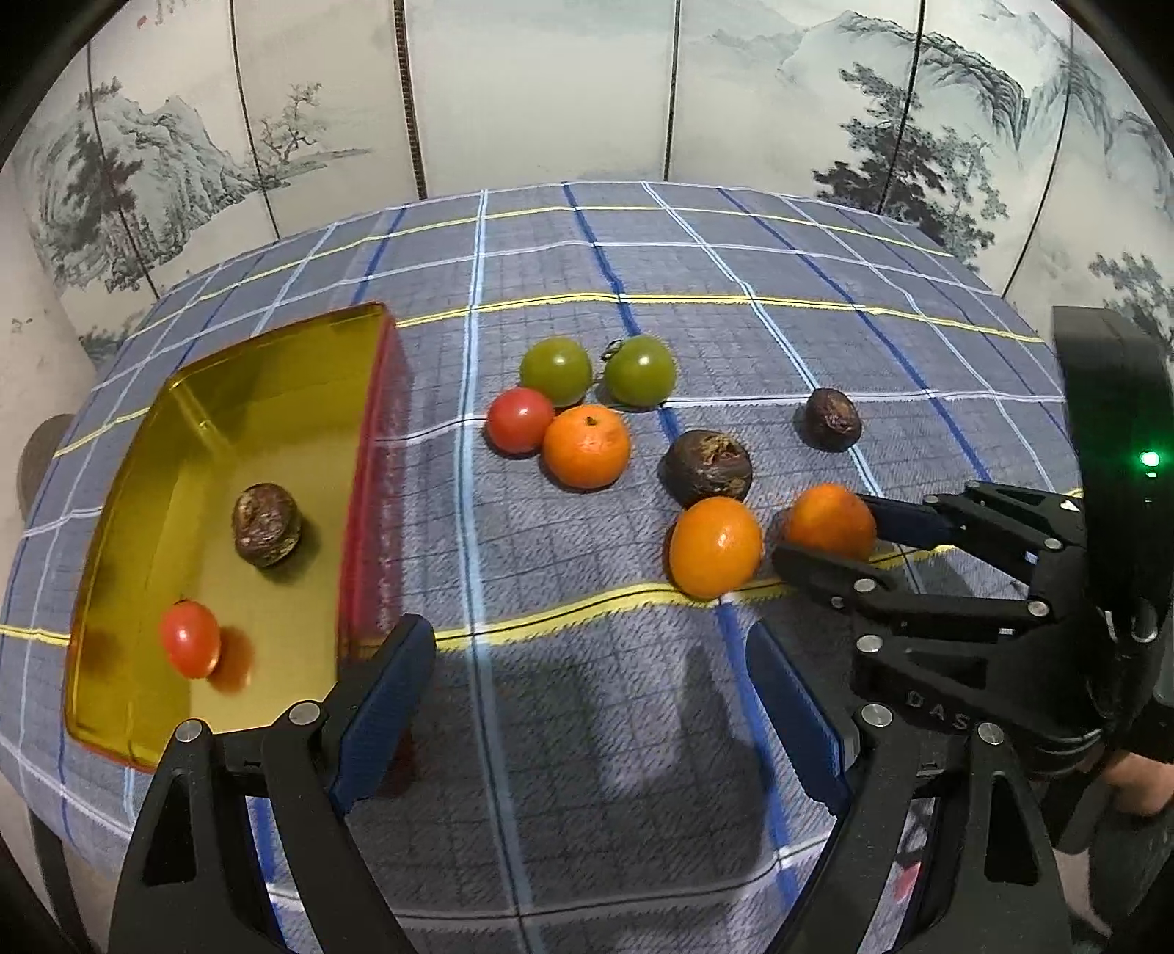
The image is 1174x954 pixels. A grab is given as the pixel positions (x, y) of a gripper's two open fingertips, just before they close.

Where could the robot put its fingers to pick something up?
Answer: [[787, 428], [863, 429]]

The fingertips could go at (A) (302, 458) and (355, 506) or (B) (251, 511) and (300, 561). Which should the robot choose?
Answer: B

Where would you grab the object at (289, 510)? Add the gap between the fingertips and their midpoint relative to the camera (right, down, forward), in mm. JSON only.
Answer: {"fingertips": [[238, 582], [311, 489]], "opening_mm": 59, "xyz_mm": [-149, 18, 176]}

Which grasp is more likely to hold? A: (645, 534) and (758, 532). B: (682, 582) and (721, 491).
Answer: A

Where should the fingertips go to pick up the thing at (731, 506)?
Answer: [[646, 529], [771, 593]]

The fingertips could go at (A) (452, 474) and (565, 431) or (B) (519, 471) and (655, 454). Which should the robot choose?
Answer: B

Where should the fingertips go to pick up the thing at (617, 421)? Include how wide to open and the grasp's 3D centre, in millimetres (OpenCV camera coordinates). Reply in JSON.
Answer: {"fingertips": [[519, 511], [649, 420]], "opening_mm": 79, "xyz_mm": [1, -16, 202]}

